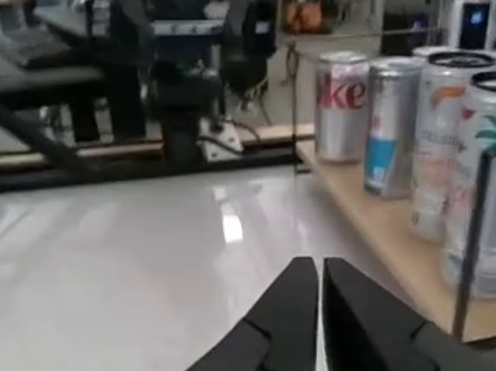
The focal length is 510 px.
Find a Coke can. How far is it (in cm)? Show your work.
Location: (340, 106)
Edge pixels: (342, 52), (342, 161)
Size in the image = 161 - 52 = 109 px
Real size ≈ 12.5 cm
Depth = focal length * real size / size in the image = 510 * 12.5 / 109 = 58.5 cm
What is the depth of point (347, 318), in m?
0.08
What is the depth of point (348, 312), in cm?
8.1
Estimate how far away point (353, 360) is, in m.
0.08
